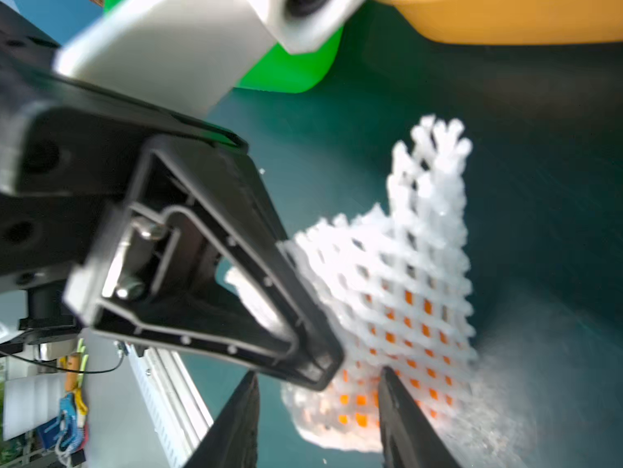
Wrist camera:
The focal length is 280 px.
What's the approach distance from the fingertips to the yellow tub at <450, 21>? 11.0 centimetres
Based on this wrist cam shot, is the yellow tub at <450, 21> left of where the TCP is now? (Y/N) N
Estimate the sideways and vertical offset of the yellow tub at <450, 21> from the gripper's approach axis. 6.9 centimetres right and 11.5 centimetres up
